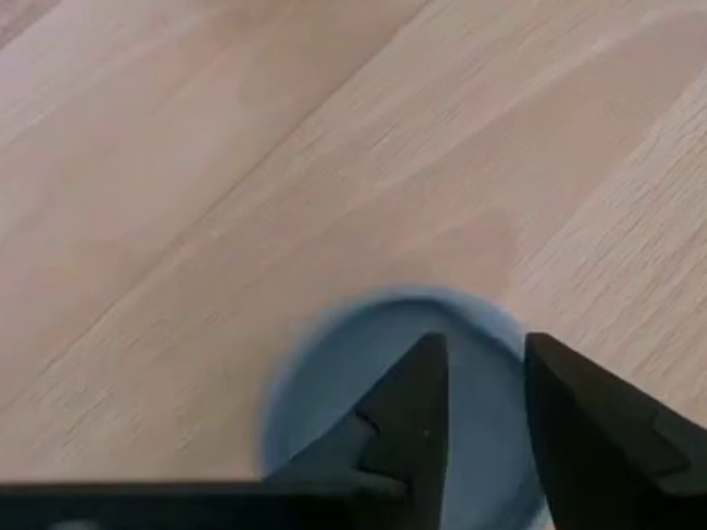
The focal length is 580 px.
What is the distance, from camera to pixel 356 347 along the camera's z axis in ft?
0.507

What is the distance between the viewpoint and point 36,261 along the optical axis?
199mm

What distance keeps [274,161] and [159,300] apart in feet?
0.152

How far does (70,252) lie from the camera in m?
0.200

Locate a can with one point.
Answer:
[482, 425]

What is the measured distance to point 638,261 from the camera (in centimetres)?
15.8

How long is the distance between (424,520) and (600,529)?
0.074 ft

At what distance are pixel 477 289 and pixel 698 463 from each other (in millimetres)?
101

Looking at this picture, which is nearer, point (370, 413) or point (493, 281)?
point (370, 413)

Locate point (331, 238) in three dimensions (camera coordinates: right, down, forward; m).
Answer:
(-0.005, -0.007, 0.157)

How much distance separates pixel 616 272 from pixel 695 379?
39 mm

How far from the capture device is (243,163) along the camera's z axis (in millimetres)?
202

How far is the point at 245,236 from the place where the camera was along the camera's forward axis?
0.515 feet

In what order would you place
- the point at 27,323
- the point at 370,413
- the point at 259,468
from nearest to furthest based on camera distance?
the point at 370,413 < the point at 259,468 < the point at 27,323

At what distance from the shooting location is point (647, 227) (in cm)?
15.9

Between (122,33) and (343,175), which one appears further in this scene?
(122,33)

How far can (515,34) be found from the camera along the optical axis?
16.2cm

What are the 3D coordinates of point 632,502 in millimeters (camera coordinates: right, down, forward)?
(30, 26, 59)
